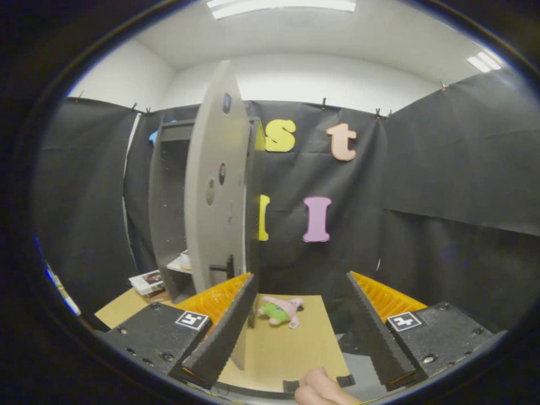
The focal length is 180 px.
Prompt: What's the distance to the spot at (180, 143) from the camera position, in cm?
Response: 58.9 cm.

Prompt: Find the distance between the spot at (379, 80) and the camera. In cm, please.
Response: 101.9 cm.

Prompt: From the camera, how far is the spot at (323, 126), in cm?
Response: 103.0 cm.

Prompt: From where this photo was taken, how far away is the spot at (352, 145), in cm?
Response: 101.7 cm.

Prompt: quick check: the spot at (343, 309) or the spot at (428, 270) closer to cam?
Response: The spot at (428, 270).

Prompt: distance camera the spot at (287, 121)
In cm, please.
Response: 104.9 cm.

